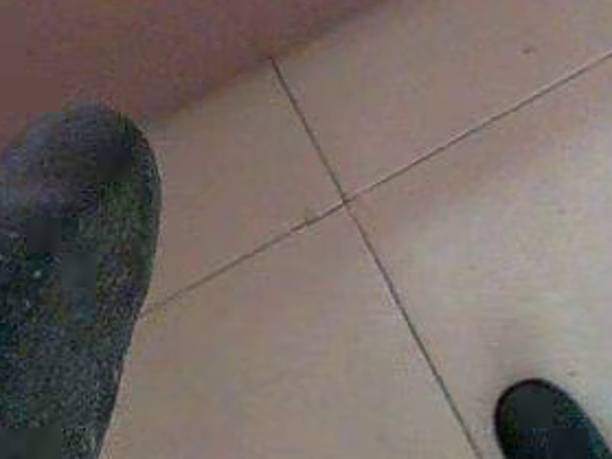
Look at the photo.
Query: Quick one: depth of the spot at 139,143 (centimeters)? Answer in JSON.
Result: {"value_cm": 10.0}
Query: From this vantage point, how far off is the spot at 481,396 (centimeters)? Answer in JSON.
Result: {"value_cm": 69.7}
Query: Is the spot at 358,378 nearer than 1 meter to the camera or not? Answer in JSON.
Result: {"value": true}
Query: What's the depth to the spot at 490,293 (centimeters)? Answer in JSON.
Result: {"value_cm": 70.8}
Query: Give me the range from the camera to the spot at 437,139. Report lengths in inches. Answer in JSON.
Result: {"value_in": 28.8}
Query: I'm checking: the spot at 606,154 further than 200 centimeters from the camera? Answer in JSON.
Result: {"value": false}
